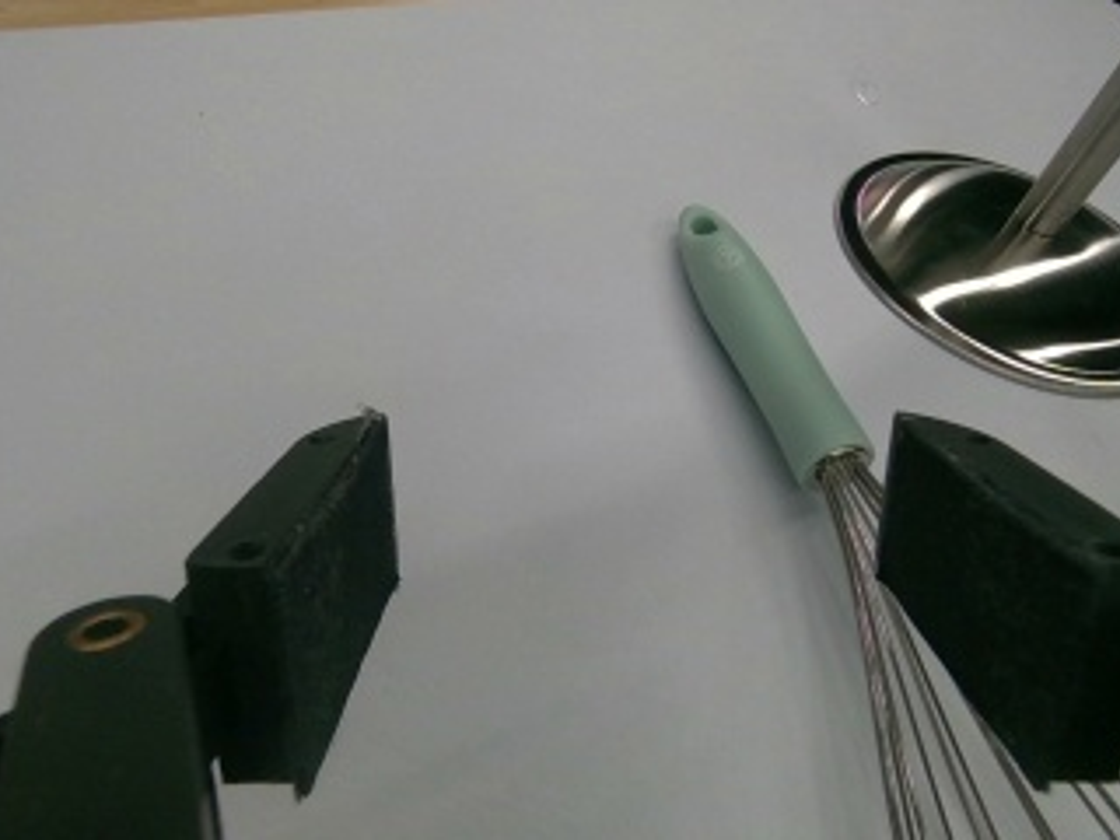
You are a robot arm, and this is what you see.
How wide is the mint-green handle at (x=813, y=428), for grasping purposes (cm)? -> 2.1
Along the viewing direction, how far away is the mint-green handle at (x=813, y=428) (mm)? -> 209
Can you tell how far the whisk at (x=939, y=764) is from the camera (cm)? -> 18.0
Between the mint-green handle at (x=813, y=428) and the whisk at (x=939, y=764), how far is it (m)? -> 0.088
